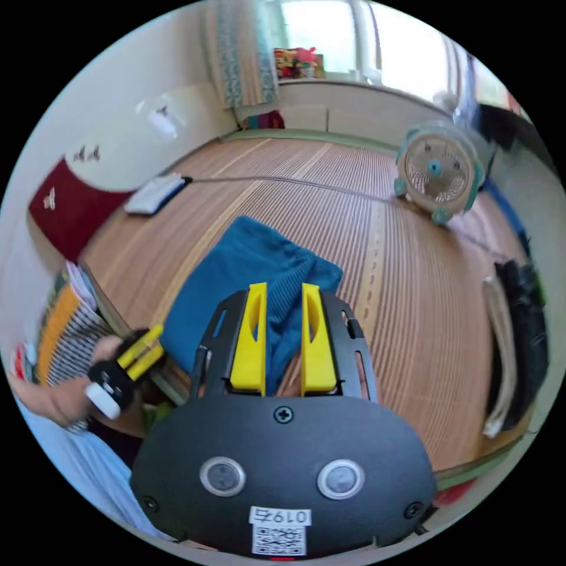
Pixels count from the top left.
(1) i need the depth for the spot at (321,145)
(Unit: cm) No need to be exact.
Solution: 104
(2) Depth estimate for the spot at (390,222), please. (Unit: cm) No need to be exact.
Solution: 51
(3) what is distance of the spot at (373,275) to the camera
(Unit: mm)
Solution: 408
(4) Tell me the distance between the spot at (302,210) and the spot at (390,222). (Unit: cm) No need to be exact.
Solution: 33
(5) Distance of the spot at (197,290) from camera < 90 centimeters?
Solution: Yes.
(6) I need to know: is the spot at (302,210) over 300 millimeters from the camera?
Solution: Yes.
